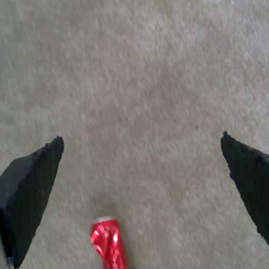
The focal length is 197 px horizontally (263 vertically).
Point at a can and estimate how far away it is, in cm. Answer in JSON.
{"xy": [109, 249], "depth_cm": 33.7}
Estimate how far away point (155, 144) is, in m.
0.430
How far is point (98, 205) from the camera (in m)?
0.396
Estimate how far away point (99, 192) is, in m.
0.399
